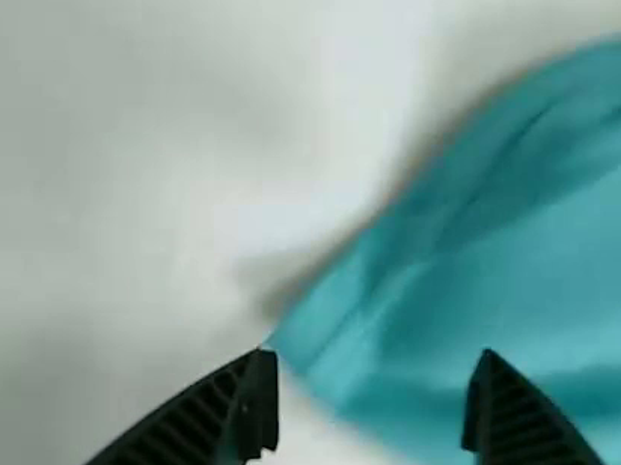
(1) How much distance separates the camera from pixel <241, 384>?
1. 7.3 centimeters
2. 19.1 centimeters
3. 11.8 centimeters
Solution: 3.
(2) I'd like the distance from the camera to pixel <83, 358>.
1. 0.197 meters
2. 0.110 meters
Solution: 1.
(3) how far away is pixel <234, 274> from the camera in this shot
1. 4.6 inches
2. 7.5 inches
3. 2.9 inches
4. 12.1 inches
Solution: 2.
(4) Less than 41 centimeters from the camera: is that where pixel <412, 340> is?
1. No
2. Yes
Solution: 2.
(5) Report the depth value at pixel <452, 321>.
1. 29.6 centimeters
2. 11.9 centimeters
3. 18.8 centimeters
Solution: 3.
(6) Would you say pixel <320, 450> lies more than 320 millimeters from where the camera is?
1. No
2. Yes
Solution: 1.
